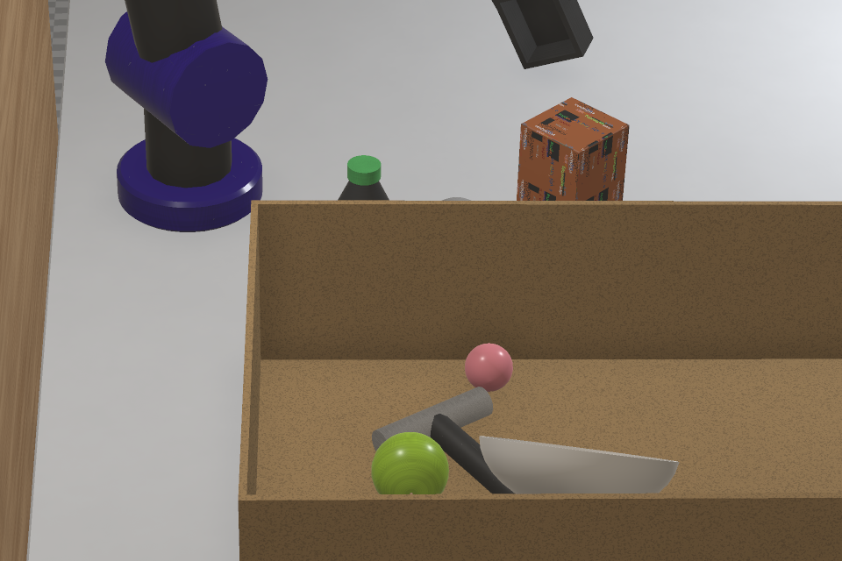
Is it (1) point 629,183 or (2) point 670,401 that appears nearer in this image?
(2) point 670,401

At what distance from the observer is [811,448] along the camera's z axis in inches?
78.01

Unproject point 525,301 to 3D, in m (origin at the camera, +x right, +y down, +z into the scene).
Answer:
(0.093, 0.019, 2.041)

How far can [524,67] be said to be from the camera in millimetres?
2504

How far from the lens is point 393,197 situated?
2.301 metres

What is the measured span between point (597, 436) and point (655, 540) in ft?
1.013

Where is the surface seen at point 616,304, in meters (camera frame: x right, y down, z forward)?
(0.174, 0.022, 2.046)

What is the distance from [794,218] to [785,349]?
0.142 metres

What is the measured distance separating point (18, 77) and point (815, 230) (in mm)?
852

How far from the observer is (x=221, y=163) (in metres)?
2.246

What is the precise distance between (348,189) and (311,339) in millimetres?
139

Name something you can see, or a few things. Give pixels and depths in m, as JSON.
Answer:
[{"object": "bowl", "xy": [573, 468], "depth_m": 1.772}]

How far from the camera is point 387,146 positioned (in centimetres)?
238.2

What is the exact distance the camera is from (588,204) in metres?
1.984

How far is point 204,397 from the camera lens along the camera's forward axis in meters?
2.023

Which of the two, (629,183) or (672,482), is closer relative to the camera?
(672,482)

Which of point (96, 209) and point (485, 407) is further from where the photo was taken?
point (96, 209)

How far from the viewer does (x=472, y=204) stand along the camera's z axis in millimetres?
1980
